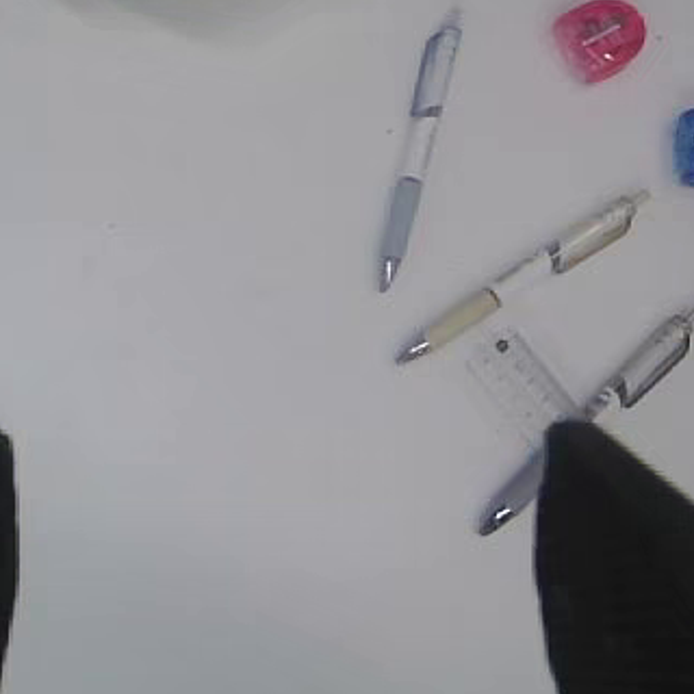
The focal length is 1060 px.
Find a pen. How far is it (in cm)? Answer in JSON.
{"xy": [437, 66], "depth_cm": 51.9}
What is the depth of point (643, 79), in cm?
53.3
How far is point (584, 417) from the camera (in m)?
0.482
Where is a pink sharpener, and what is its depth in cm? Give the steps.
Position in the image: (599, 37)
Edges: (566, 56), (642, 18)
Size in the image = √((642 − 566)² + (56 − 18)²) = 85 px
Real size ≈ 4.0 cm
Depth = focal length × real size ÷ size in the image = 1060 × 4.0 ÷ 85 = 49.9 cm
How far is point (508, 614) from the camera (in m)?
0.459
